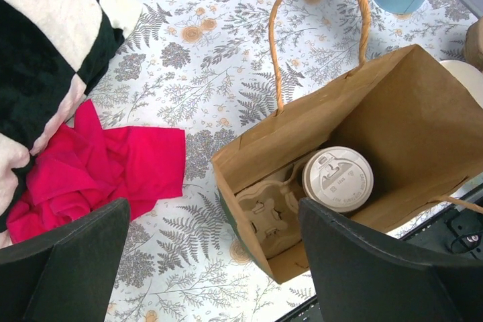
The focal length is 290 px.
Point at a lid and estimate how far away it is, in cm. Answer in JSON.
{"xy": [337, 172], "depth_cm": 37.7}
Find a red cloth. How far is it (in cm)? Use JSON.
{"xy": [98, 166], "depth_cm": 47.0}
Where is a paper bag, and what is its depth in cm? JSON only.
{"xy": [396, 111], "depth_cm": 30.6}
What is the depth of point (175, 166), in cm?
49.6
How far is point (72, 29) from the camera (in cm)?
44.2
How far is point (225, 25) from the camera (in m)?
0.58
